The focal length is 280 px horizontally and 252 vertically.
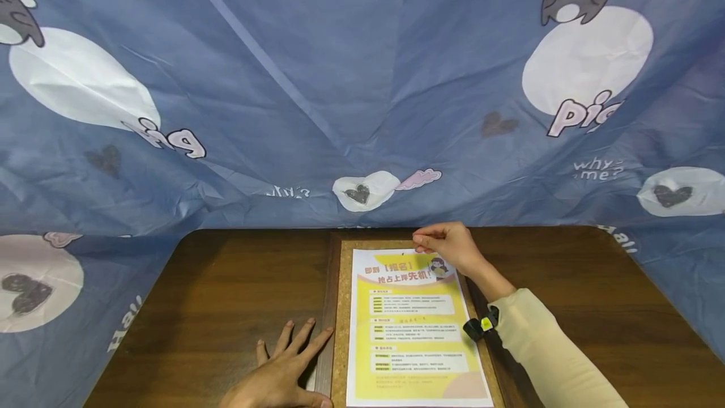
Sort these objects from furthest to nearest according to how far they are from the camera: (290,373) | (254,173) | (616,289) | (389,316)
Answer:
(616,289), (389,316), (254,173), (290,373)

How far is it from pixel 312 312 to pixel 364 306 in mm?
101

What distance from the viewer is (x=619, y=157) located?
51.8 centimetres

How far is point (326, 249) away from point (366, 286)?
0.138 meters

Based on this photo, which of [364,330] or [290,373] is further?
[364,330]

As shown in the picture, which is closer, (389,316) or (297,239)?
(389,316)

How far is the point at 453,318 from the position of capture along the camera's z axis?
1.655 feet

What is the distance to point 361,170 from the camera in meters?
0.440

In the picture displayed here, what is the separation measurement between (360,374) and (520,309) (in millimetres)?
257

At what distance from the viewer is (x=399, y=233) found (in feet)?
2.155

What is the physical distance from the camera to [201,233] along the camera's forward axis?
2.157ft

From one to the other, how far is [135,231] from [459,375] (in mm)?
544

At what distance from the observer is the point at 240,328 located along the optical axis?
50.1 cm

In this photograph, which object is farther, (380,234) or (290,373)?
(380,234)

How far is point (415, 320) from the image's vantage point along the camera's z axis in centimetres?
50.4

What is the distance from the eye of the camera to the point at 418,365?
1.473 feet

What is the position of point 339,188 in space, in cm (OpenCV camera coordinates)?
(-4.5, -3.2, 50.3)

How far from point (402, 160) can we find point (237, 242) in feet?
1.415

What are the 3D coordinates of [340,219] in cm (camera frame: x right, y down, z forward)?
(-5.3, 3.4, 60.0)

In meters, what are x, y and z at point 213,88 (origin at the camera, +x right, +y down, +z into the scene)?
(-0.158, -0.134, 0.297)

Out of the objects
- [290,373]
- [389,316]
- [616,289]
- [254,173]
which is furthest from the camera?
[616,289]

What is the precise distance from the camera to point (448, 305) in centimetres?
52.4

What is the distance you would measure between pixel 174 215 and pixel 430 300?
0.476 metres
